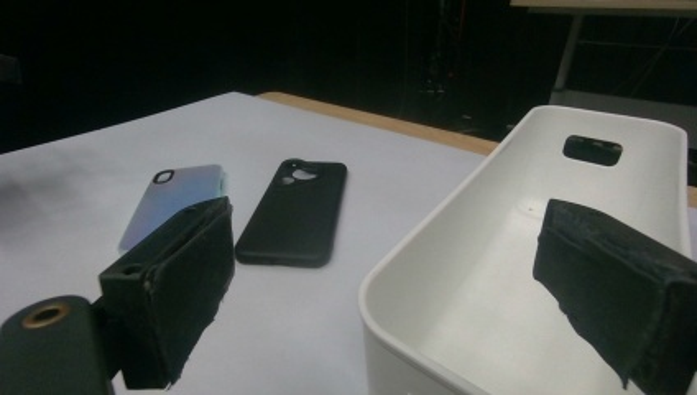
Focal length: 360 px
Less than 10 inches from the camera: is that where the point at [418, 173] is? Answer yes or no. no
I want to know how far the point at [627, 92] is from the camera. about 58 inches
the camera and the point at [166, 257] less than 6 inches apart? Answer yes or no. yes
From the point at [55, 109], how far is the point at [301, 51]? about 37 inches
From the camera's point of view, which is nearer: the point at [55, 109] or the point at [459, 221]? the point at [459, 221]
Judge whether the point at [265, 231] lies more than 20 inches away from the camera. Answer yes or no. no
